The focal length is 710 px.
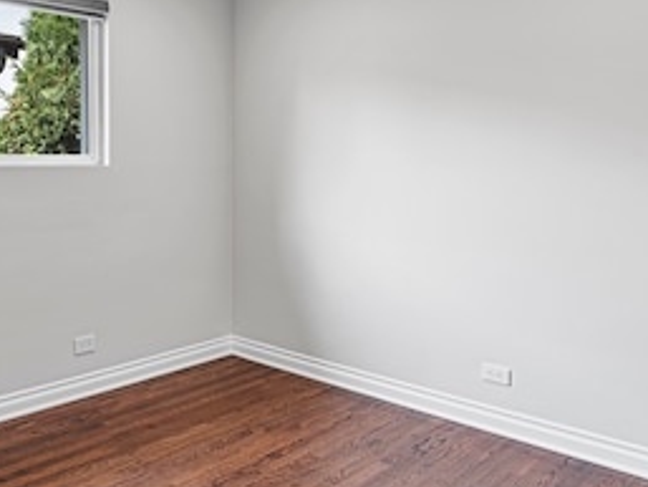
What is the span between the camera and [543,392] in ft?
11.3

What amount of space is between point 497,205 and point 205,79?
1.85 m

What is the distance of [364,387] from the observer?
4.00 m

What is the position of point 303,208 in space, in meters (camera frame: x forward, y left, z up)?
(4.16, 0.14, 0.22)

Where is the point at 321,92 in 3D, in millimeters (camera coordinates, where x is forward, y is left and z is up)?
(3980, 30, 862)

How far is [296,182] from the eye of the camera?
4176 mm

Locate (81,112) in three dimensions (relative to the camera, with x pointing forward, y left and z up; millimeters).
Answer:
(3659, 1330, 717)

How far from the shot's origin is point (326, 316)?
13.6 feet

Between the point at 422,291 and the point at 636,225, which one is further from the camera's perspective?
the point at 422,291

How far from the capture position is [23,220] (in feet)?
10.8

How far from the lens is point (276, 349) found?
14.4 ft

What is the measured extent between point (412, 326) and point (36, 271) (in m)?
1.91

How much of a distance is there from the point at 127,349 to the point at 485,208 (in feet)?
6.61

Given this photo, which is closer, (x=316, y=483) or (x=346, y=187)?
(x=316, y=483)

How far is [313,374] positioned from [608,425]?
1522 millimetres

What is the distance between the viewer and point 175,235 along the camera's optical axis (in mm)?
4112

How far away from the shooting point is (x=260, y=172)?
4.33 meters

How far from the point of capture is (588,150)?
3186mm

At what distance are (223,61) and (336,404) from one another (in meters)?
2.11

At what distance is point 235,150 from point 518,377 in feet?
6.70
